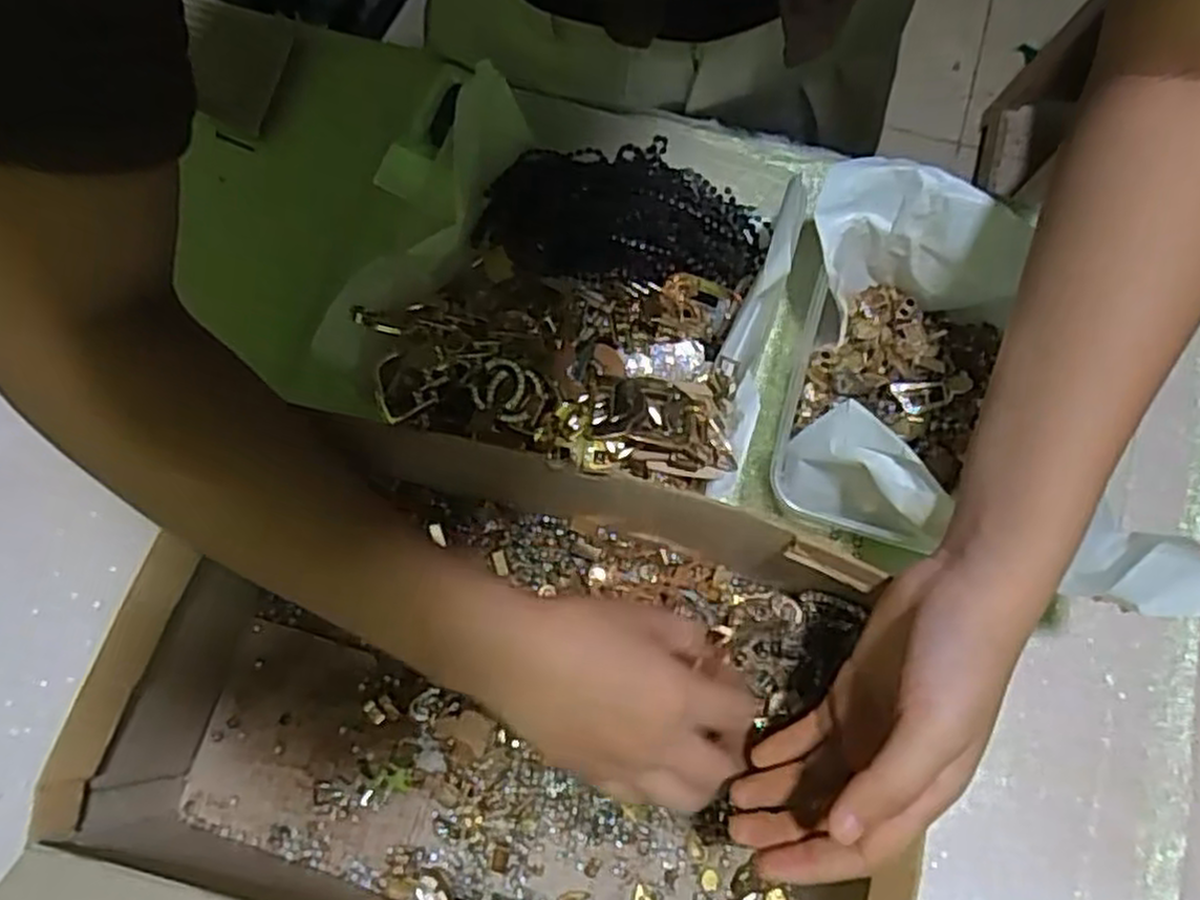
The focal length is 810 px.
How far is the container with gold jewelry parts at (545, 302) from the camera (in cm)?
43.9
